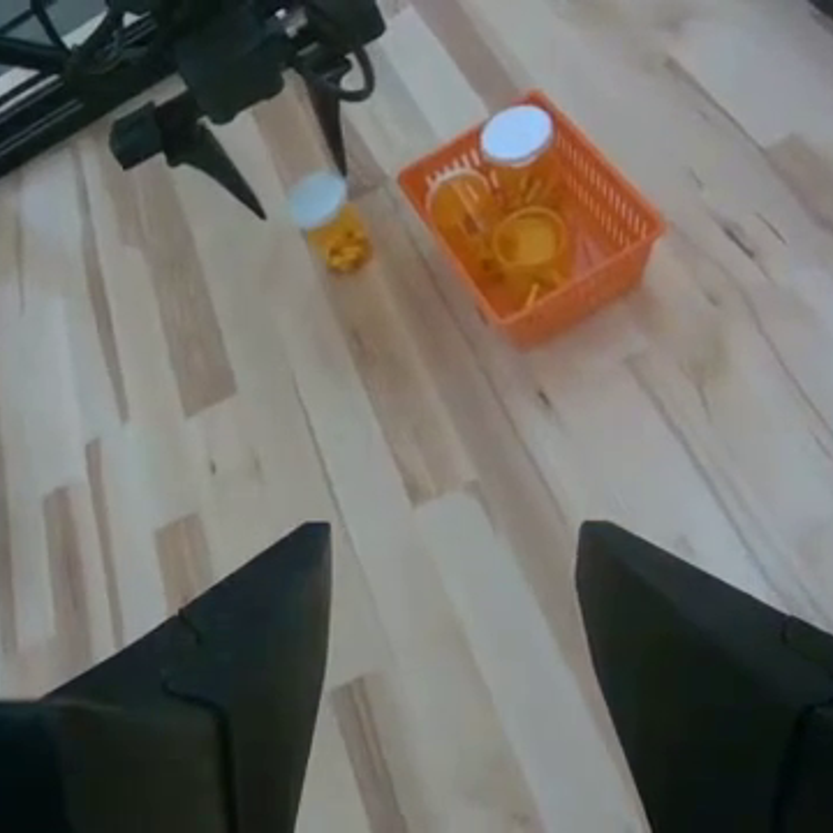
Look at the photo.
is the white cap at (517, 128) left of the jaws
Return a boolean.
False
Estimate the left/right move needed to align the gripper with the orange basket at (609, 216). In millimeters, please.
About 132 millimeters right, I think.
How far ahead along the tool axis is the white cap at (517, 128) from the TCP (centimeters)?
Approx. 41.2 centimeters.
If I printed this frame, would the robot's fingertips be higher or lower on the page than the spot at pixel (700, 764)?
In the frame, the robot's fingertips appear higher than the spot at pixel (700, 764).
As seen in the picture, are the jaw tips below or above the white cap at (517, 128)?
In the picture, the jaw tips are below the white cap at (517, 128).
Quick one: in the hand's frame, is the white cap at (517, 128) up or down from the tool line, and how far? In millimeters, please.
Go 63 millimeters up.
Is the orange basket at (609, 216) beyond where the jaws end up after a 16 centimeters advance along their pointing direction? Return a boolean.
True
